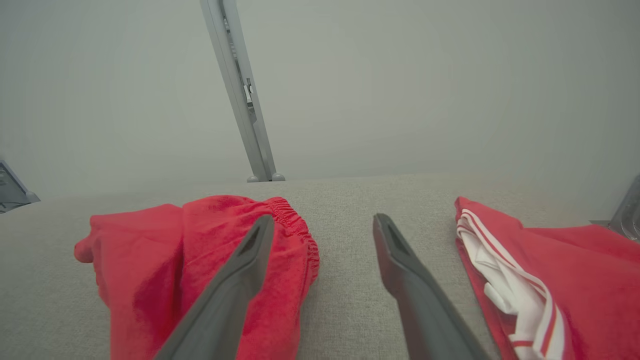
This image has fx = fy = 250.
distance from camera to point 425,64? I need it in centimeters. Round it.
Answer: 53 centimeters.
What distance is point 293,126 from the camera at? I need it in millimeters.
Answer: 648 millimeters.
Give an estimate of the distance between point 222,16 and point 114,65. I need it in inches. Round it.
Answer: 12 inches.
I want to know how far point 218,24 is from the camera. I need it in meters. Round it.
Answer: 0.53 meters.
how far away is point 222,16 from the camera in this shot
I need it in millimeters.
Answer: 526 millimeters.
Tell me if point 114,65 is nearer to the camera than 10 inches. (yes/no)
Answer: No.
